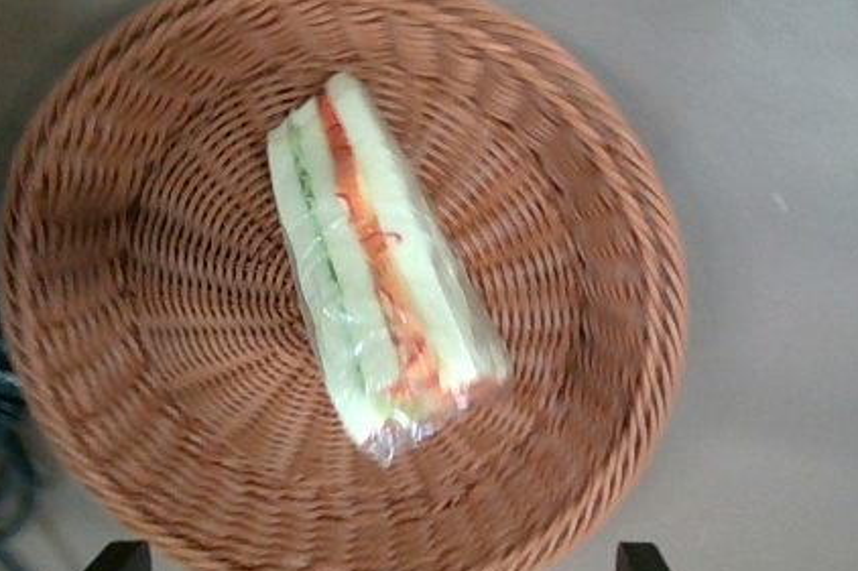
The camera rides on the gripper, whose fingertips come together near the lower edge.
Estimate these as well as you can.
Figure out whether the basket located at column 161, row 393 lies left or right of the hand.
left
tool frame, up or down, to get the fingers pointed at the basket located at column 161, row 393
down
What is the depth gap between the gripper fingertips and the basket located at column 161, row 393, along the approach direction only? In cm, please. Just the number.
23.1
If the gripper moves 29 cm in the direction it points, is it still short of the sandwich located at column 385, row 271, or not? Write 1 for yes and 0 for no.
0
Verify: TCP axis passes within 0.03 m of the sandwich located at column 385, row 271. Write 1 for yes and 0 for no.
0
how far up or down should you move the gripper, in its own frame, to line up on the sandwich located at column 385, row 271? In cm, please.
4.4 up
